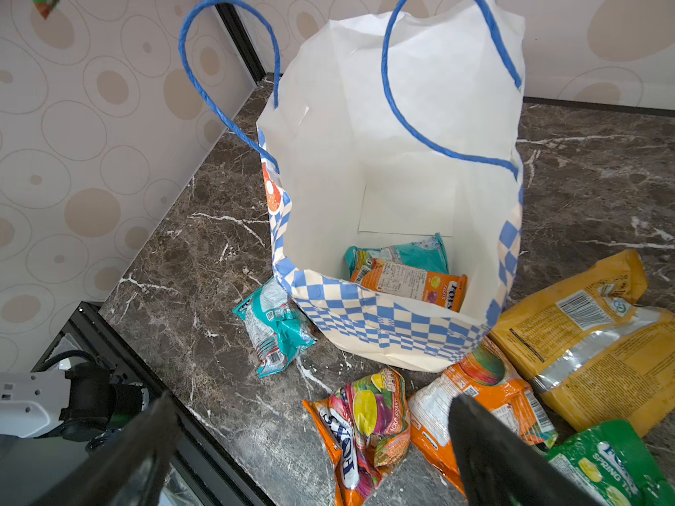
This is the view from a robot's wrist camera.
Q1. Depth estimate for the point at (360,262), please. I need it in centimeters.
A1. 43.2 centimeters

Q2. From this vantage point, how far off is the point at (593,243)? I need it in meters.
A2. 0.410 meters

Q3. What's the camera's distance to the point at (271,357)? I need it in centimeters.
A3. 42.2 centimeters

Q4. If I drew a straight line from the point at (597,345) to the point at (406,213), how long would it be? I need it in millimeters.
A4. 273 millimeters

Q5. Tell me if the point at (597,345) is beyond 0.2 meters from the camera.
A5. yes

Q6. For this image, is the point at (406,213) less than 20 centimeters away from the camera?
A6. no

